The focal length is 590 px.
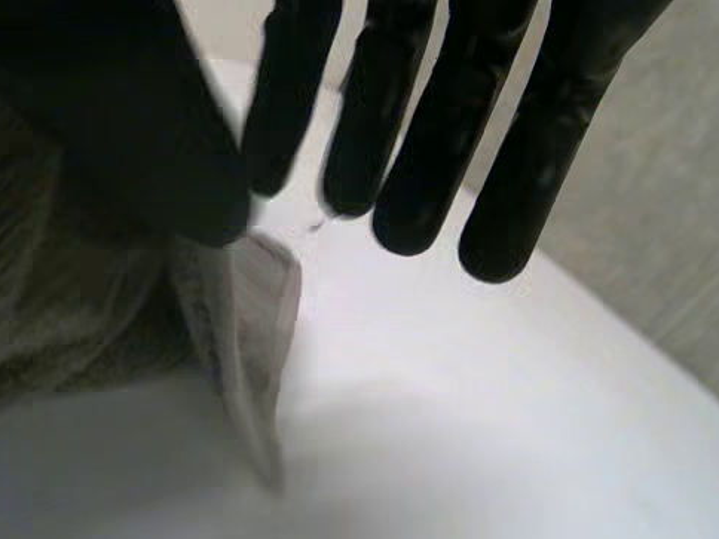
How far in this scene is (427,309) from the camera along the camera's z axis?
0.405m

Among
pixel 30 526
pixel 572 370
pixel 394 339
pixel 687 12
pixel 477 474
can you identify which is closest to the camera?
pixel 30 526

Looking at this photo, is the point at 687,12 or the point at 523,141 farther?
the point at 687,12

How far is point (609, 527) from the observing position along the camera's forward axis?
300 mm

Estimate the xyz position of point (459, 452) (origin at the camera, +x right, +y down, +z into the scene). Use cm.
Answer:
(4.9, 9.0, 29.3)

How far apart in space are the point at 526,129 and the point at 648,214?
52.9cm

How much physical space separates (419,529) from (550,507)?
87 millimetres

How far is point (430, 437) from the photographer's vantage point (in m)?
0.292

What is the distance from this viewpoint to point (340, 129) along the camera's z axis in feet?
0.479

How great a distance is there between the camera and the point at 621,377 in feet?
1.516

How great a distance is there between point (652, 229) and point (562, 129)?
52.6 cm

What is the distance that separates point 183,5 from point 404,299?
0.511m

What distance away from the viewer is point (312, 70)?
0.149 m

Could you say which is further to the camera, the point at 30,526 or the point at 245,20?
the point at 245,20

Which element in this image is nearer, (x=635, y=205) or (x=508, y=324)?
(x=508, y=324)

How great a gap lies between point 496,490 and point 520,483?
0.021 meters

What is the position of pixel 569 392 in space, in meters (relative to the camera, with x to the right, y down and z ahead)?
(0.139, 0.082, 0.400)

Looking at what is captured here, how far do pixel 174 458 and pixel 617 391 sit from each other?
13.38 inches

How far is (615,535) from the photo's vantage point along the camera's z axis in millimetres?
297

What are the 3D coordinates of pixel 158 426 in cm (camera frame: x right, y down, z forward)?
(-7.7, 6.0, 21.8)

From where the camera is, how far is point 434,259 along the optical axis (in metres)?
0.484

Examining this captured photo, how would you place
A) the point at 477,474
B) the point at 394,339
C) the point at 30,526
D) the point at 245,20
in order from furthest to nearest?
the point at 245,20, the point at 394,339, the point at 477,474, the point at 30,526

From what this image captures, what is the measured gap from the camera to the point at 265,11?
0.759 metres
